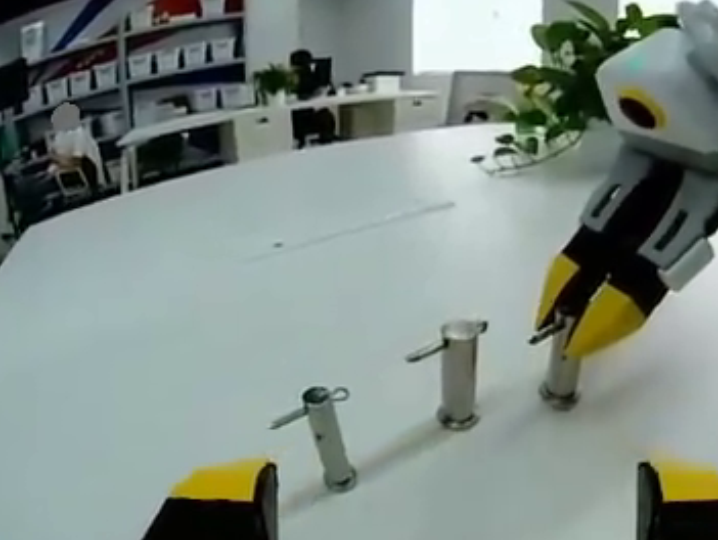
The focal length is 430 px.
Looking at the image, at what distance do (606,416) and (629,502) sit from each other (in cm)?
6.6

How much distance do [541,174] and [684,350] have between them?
0.543 metres

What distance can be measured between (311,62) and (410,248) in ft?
11.972

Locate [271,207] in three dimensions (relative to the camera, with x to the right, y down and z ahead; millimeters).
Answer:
(-138, -96, 660)

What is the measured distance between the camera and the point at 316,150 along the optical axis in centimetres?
109.0

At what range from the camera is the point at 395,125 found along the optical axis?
3.289 m

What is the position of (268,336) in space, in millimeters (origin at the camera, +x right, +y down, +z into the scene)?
(-74, 53, 343)

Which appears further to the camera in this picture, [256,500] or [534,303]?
[534,303]

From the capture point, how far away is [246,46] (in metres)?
4.695

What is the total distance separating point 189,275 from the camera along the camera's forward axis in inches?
18.36

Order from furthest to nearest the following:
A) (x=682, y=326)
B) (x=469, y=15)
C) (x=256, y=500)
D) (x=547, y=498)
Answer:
1. (x=469, y=15)
2. (x=682, y=326)
3. (x=547, y=498)
4. (x=256, y=500)

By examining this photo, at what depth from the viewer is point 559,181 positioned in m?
0.698

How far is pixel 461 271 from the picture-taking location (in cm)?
41.4

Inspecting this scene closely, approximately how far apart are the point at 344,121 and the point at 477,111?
7.096 feet

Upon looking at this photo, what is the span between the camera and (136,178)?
3352 mm

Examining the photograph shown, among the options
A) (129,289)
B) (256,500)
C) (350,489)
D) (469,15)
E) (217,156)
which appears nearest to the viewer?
(256,500)

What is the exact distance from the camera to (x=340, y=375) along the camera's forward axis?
0.292 m

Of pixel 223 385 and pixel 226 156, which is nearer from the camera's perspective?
pixel 223 385

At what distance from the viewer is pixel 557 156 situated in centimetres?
87.5

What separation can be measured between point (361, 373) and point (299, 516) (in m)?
0.118

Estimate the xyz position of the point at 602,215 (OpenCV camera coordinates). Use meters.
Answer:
(0.136, -0.032, 0.216)

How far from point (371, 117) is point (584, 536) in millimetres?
3671

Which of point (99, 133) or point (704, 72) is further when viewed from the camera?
point (99, 133)
